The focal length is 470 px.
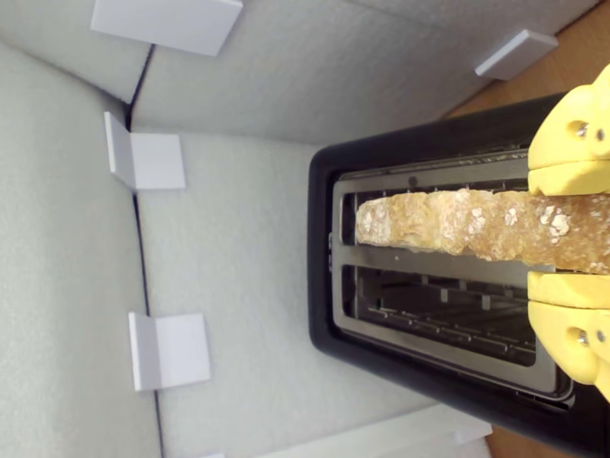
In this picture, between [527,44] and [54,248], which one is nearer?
[54,248]

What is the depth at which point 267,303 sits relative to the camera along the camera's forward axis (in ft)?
1.975

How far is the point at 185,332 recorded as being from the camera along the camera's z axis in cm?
54.0

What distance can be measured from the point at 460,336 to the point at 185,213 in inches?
13.84

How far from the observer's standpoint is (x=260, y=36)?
1.486ft

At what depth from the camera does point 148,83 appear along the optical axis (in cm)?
50.3

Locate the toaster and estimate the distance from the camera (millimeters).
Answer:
[319, 267], 544 millimeters

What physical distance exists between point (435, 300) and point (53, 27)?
43.2 centimetres

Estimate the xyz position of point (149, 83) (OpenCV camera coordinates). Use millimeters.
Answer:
(-167, -156, 501)

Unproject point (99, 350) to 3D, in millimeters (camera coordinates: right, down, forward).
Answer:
(-189, 112, 423)

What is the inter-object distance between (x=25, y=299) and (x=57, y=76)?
23.3cm

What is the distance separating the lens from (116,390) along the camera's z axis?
0.429 meters

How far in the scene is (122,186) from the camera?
53.0 cm

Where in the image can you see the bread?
[453, 223]

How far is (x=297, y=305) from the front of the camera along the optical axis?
24.36 inches

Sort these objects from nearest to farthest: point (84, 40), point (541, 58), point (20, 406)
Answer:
point (20, 406) < point (84, 40) < point (541, 58)

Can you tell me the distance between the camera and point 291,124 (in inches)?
24.49

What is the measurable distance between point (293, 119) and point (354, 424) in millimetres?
399

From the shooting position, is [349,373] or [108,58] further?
[349,373]
